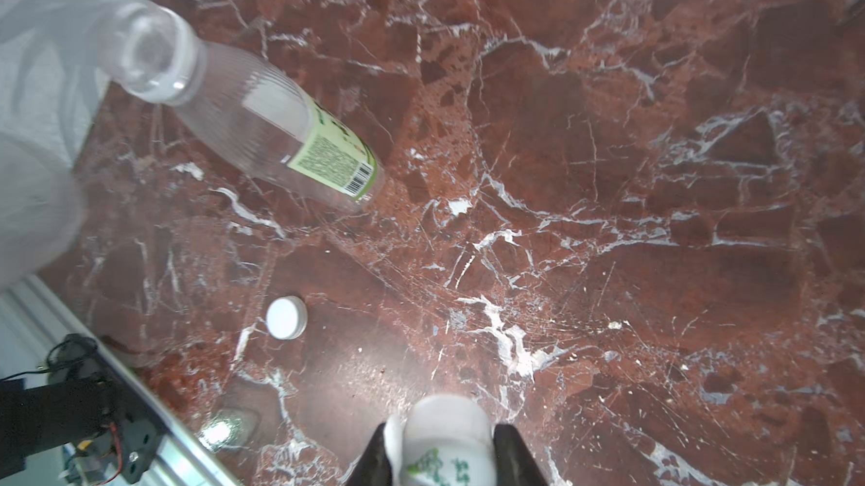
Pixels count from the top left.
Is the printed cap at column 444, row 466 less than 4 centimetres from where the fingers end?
Yes
